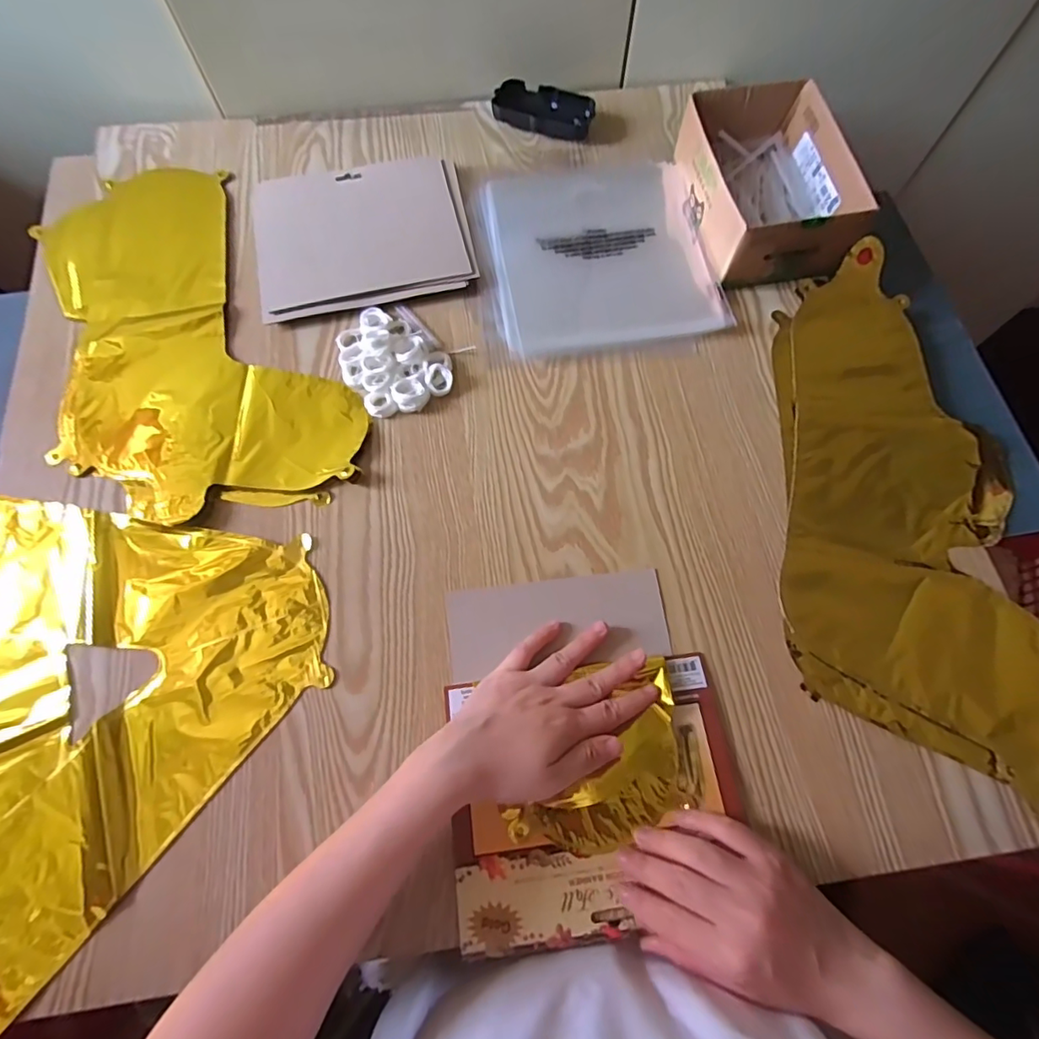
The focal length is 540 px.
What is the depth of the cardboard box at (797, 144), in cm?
53.0
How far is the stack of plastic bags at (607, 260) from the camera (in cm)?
53.1
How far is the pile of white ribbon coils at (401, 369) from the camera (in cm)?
47.7
